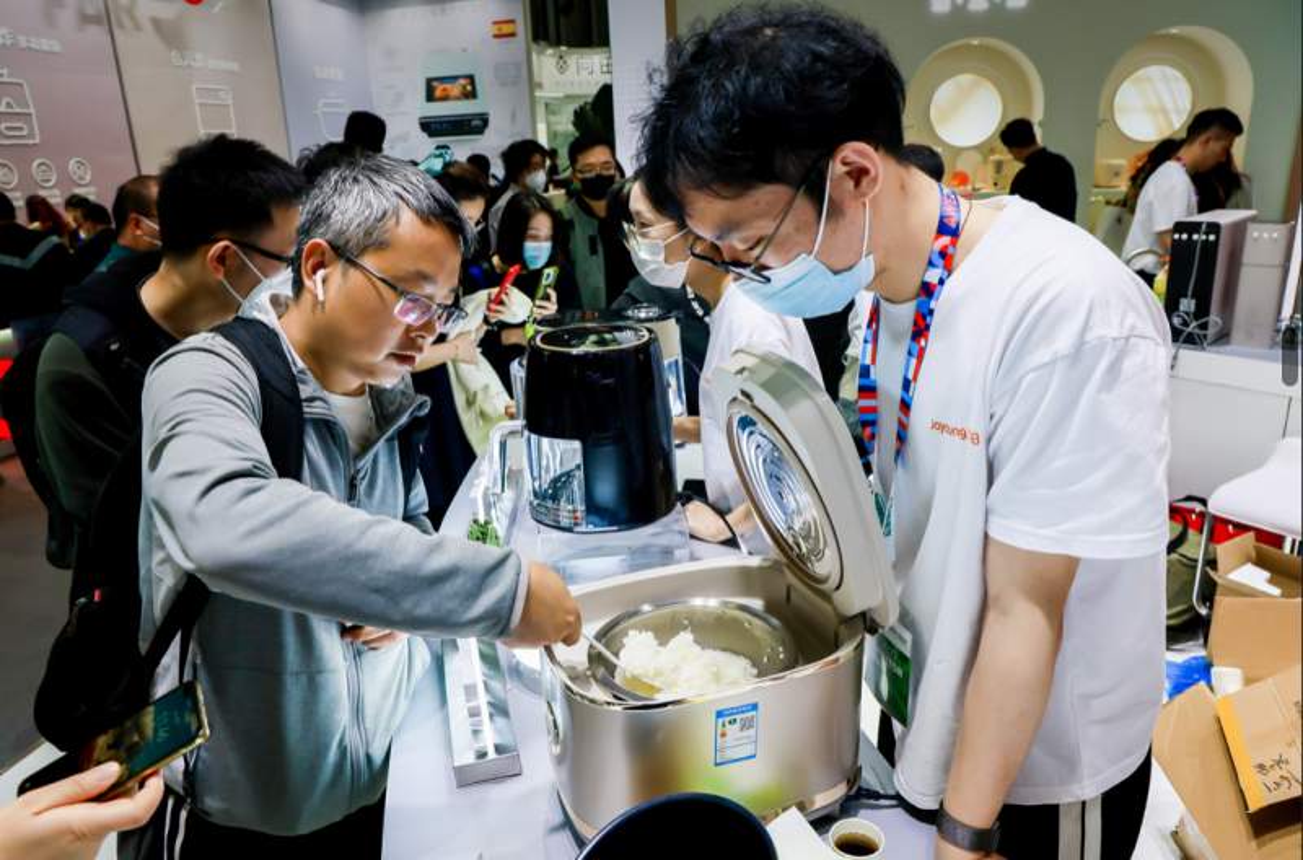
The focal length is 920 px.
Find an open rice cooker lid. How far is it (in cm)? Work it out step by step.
Pixel: (805, 479)
Endpoints: (737, 352), (880, 626)
Size in pixels = √((880 - 737)² + (626 - 352)²) = 309 px
True size ≈ 25.4 cm
Depth = focal length × true size / size in pixels = 920 × 25.4 / 309 = 75.6 cm
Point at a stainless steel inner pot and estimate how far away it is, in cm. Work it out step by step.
Pixel: (704, 632)
Endpoints: (593, 637), (790, 634)
Size in pixels = √((790 - 593)² + (637 - 634)²) = 197 px
True size ≈ 19.7 cm
Depth = focal length × true size / size in pixels = 920 × 19.7 / 197 = 92.0 cm
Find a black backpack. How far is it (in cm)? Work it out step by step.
Pixel: (113, 569)
Endpoints: (41, 732), (292, 370)
Size in pixels = √((292 - 41)² + (732 - 370)²) = 441 px
True size ≈ 43.1 cm
Depth = focal length × true size / size in pixels = 920 × 43.1 / 441 = 89.9 cm
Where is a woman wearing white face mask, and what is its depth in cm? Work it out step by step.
Pixel: (723, 342)
Endpoints: (636, 183), (753, 551)
Size in pixels = √((753 - 636)² + (551 - 183)²) = 386 px
True size ≈ 64.0 cm
Depth = focal length × true size / size in pixels = 920 × 64.0 / 386 = 152.5 cm
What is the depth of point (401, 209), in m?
0.974
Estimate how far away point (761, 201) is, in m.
0.780
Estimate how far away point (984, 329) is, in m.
0.724
